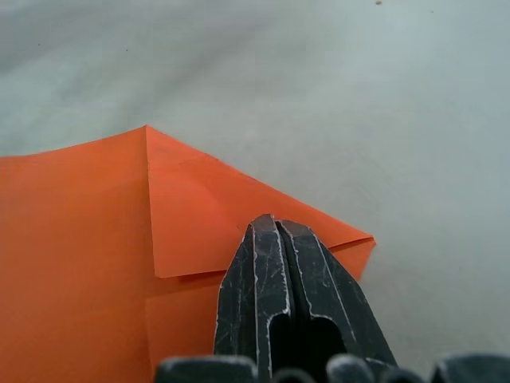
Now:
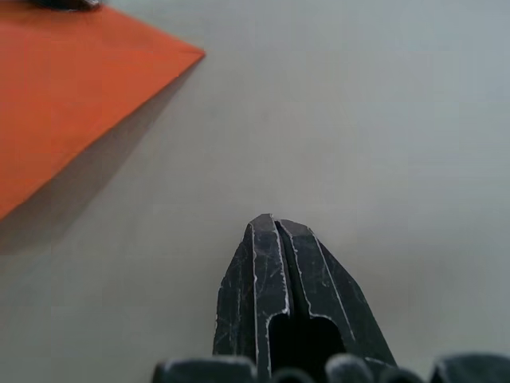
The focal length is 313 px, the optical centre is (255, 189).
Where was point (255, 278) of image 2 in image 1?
on the gripper
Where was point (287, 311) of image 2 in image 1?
on the gripper
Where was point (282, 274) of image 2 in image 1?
on the gripper
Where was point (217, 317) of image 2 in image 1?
on the gripper
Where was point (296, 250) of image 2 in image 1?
on the gripper
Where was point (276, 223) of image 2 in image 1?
on the gripper
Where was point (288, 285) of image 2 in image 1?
on the gripper
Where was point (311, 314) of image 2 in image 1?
on the gripper
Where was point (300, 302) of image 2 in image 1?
on the gripper
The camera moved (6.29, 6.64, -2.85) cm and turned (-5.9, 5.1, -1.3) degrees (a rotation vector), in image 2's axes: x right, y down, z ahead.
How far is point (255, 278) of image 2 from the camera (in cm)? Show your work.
Match in image 1: it moves with the camera, so can't triangulate
Depth by eye ≈ 6.3 cm
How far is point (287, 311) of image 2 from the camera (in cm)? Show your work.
Match in image 1: it moves with the camera, so can't triangulate
Depth by eye ≈ 5.8 cm
